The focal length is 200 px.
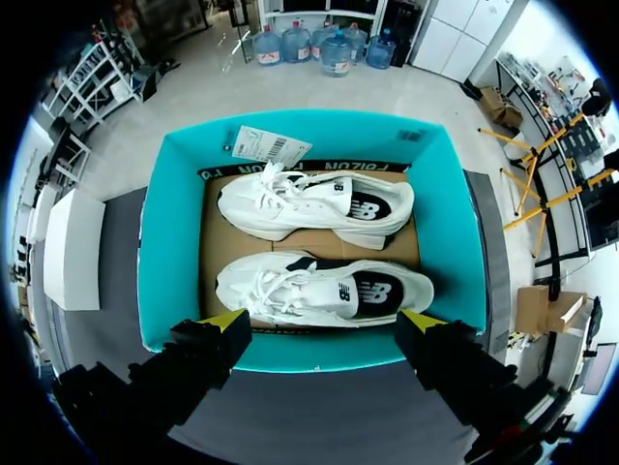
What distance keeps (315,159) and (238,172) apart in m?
0.144

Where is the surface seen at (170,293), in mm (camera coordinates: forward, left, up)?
(216, 213, -76)

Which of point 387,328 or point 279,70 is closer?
point 387,328

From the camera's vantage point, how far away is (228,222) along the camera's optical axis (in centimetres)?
32.9

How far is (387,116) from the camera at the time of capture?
220mm

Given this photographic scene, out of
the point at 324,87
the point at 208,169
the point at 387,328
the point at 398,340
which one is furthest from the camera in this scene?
the point at 324,87

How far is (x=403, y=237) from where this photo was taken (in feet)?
1.113

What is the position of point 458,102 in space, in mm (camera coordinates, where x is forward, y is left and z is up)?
(1546, -1542, 1559)

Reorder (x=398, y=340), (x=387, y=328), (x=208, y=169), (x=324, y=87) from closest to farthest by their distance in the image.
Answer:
(x=398, y=340) < (x=387, y=328) < (x=208, y=169) < (x=324, y=87)

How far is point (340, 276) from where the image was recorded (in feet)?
0.745

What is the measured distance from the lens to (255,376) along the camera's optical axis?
0.279 m

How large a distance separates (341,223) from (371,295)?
11.1 centimetres

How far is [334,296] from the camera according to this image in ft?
0.755

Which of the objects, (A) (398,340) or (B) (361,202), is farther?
(B) (361,202)

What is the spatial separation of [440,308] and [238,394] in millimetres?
382

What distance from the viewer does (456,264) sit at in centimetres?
23.4

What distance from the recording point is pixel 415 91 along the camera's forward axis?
1.497 meters

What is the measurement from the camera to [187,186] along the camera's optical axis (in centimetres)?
27.1

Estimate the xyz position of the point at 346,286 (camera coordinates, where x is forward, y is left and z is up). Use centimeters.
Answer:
(23.8, -2.7, -5.7)

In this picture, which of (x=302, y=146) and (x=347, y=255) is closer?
(x=302, y=146)

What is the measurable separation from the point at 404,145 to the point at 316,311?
0.271 m

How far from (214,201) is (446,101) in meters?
2.385

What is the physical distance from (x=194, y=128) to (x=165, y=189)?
0.093 meters
